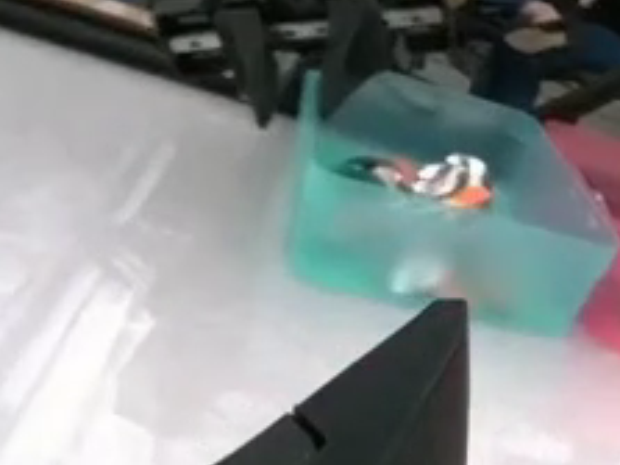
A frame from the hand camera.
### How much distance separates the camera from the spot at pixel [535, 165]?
68.4 centimeters.

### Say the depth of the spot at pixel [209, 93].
73.4 centimeters.

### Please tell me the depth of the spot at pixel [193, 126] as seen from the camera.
65.9 centimeters.

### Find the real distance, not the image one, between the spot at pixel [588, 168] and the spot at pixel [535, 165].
8.2 centimeters.

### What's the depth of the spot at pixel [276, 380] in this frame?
41.5 centimeters.

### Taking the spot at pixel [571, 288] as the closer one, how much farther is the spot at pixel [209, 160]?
11.9 centimeters.

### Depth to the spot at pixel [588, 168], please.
73.9 centimeters.

